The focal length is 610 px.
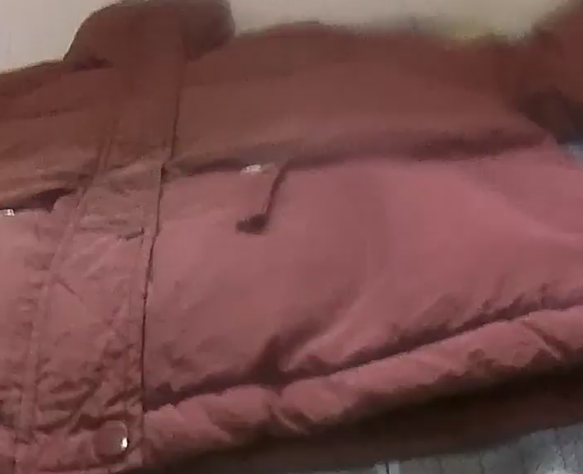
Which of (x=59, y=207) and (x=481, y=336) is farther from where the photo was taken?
(x=59, y=207)

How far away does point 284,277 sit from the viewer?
0.923 ft

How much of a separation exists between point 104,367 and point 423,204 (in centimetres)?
17.8

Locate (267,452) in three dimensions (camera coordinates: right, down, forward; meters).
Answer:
(-0.009, 0.078, 0.214)

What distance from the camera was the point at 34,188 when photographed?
1.221 feet

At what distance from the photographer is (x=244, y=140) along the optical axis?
40.5 cm

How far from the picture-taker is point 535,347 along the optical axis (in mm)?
208

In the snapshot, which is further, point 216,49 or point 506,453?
point 216,49

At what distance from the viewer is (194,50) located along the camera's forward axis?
1.795 feet

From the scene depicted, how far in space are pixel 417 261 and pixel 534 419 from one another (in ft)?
0.303

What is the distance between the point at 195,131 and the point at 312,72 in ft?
0.398

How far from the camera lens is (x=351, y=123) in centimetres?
41.2

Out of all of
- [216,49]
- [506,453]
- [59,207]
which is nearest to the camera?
[506,453]

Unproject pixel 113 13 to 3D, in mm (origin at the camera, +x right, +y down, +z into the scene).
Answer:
(-187, -243, 602)

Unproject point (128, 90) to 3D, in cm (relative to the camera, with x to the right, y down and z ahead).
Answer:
(-12.7, -11.8, 46.2)

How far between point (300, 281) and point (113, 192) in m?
0.148

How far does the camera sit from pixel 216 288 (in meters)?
0.278

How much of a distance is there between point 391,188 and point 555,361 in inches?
6.20

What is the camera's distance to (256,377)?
0.235 meters

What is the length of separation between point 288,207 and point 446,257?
9.8 centimetres

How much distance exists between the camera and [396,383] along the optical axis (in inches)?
8.43

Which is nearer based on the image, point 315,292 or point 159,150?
point 315,292

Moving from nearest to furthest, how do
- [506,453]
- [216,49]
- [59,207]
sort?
1. [506,453]
2. [59,207]
3. [216,49]
